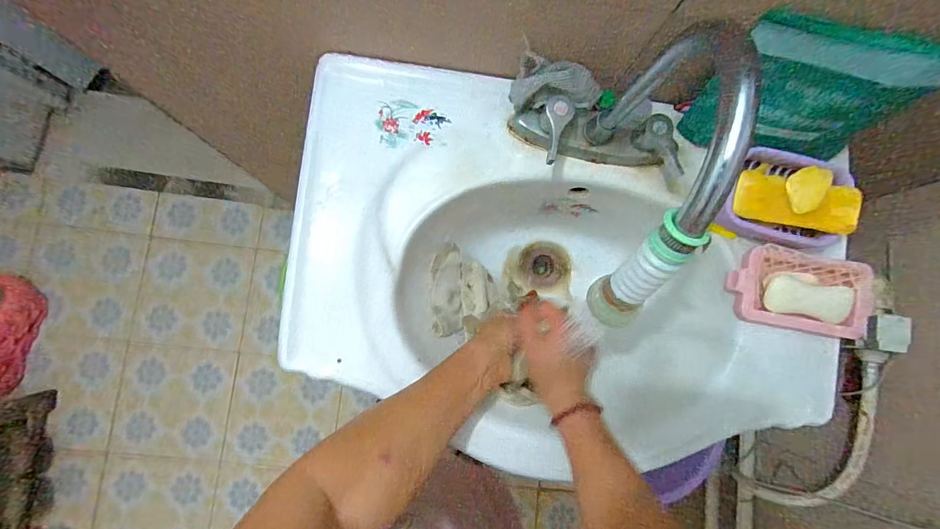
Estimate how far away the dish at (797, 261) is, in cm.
44.5
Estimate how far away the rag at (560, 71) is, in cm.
39.8
